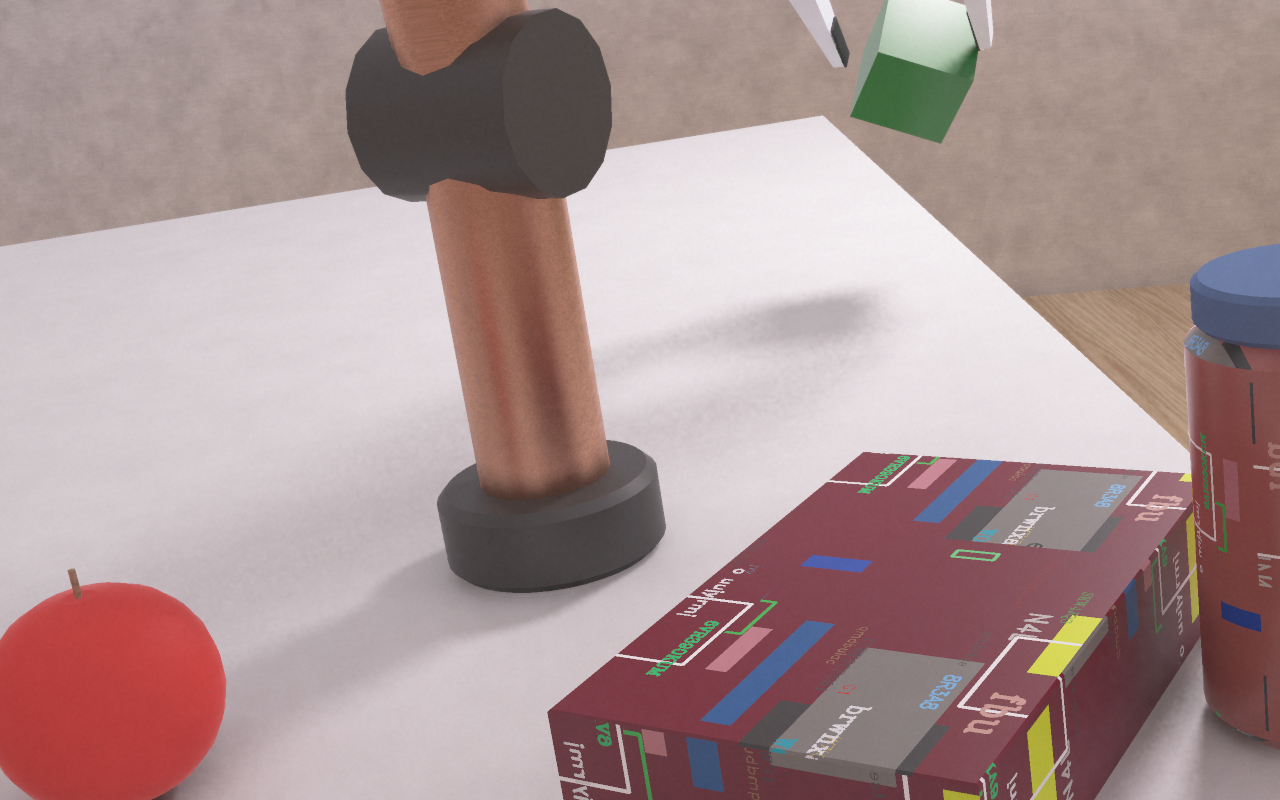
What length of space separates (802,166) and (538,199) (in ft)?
2.77

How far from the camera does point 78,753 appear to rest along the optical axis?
567 mm

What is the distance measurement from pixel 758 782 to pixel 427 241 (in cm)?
101.9

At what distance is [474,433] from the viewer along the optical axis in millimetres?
741

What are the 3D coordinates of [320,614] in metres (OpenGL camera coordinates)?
(-0.134, -0.090, -0.740)

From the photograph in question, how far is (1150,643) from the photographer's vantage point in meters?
0.56

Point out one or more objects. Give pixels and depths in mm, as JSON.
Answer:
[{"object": "cube", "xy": [916, 67], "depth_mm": 1017}]

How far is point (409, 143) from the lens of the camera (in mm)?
690

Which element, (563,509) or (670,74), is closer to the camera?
(563,509)

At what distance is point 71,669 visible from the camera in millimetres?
568

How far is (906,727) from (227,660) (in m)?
0.33

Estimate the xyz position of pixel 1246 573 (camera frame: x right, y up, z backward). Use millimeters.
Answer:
(177, -51, -513)

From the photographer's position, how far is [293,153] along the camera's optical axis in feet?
11.77

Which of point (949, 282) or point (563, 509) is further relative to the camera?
point (949, 282)

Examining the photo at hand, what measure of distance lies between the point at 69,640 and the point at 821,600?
0.24m

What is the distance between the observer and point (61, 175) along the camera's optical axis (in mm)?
3726

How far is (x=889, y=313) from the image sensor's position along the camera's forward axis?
1.04 meters

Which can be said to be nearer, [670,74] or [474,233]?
[474,233]
